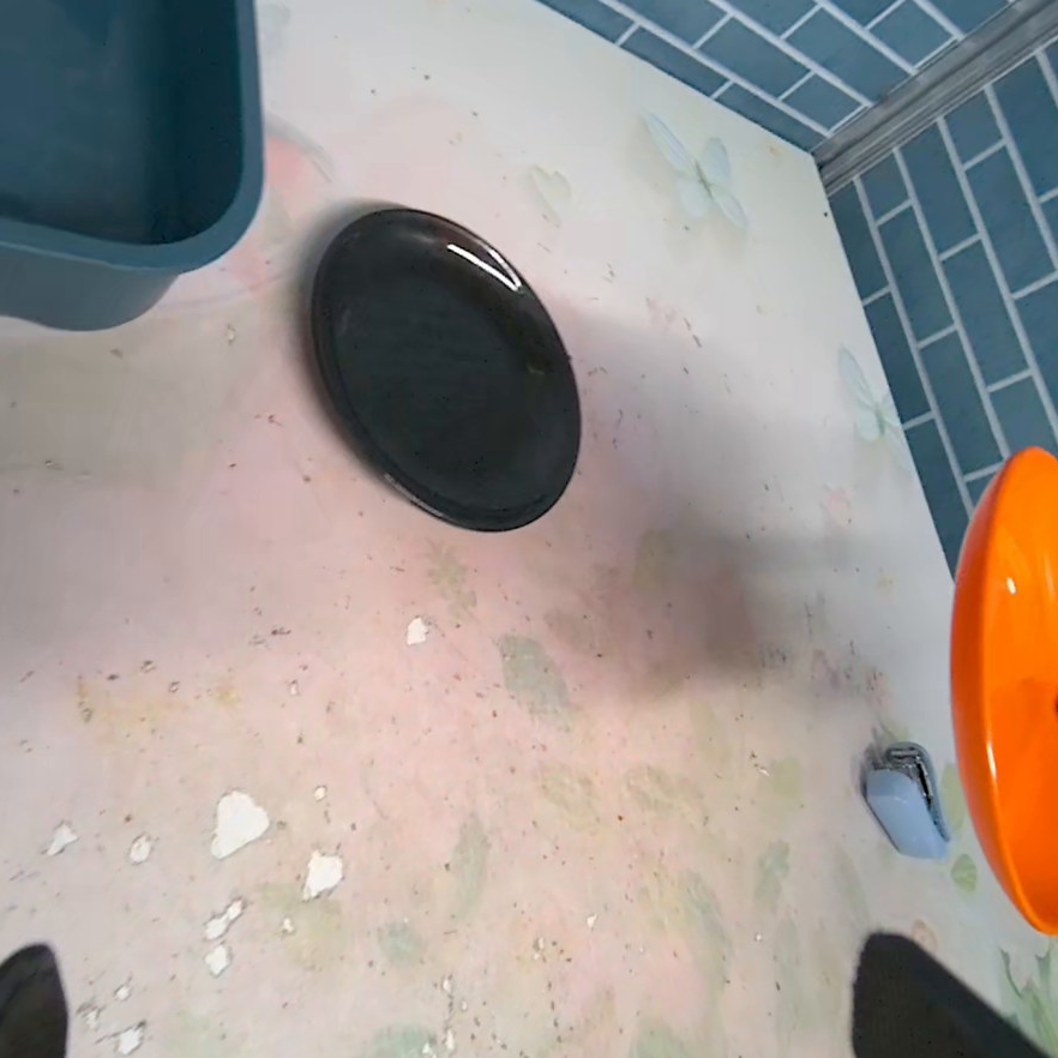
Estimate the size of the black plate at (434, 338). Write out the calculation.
Actual size ≈ 15.1 cm
Opposite edges: (355, 221), (536, 518)
Size in pixels = √((536 - 355)² + (518 - 221)²) = 348 px
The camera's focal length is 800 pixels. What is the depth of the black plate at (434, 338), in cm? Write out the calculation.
Distance from the camera = focal length × actual size / size in pixels = 800 × 15.1 / 348 = 34.7 cm
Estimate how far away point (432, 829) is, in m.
0.31
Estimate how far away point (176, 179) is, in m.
0.31
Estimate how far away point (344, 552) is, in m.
0.33
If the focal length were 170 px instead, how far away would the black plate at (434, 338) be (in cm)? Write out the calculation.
Distance from the camera = focal length × actual size / size in pixels = 170 × 15.1 / 348 = 7.4 cm
